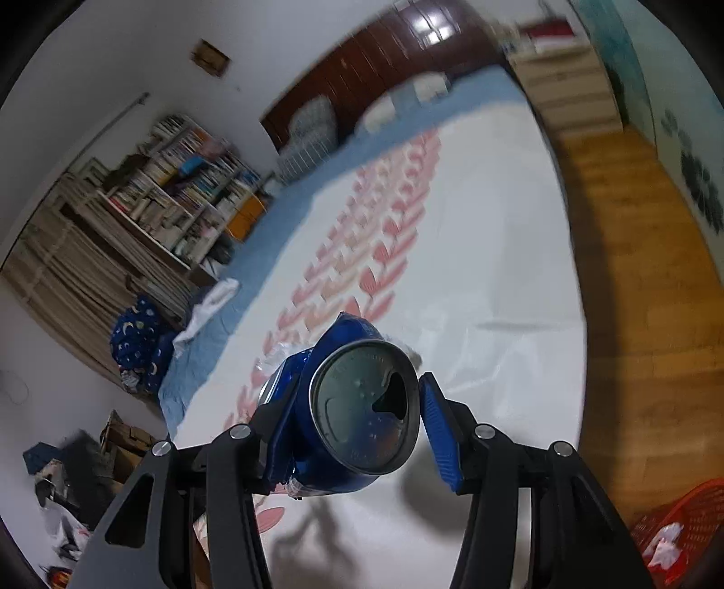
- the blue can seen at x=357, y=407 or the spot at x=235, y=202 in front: the blue can seen at x=357, y=407
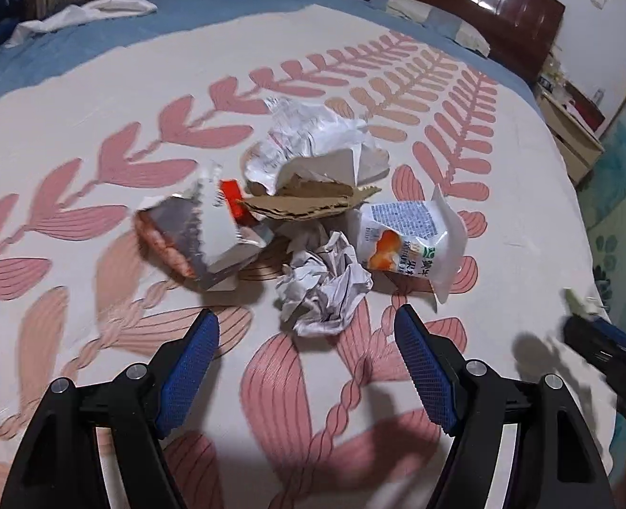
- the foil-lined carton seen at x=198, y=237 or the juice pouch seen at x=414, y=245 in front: the foil-lined carton
